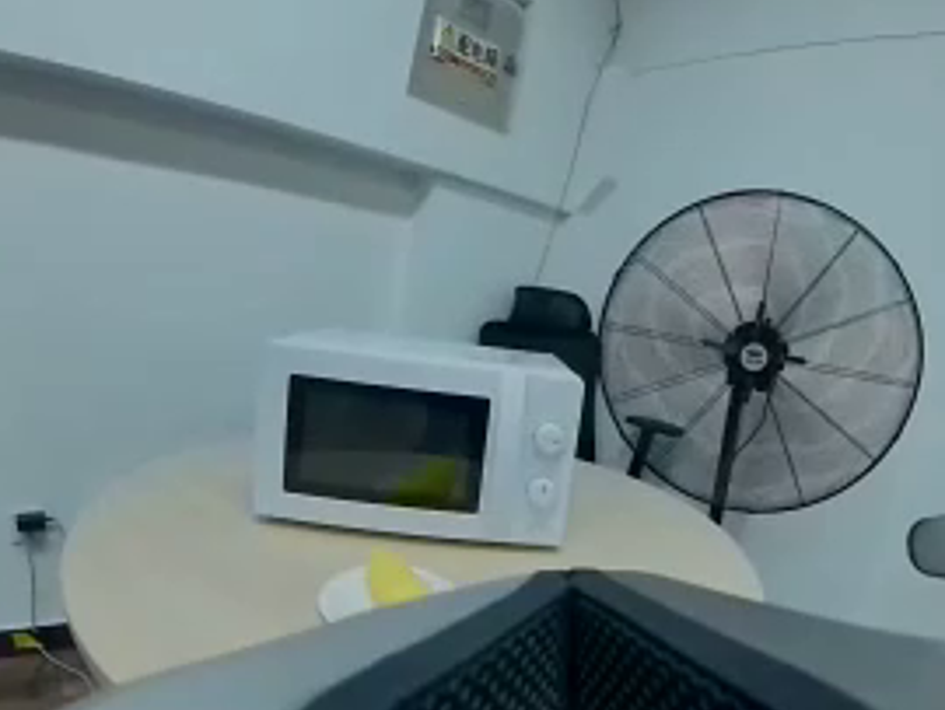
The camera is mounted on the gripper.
### Check whether the width of the fan at x=761, y=327 is under 100 cm. Answer yes or no.
Yes

### How far away from the viewer does the microwave at x=379, y=431 sit in centimetres? Leave out the unit.
68.2

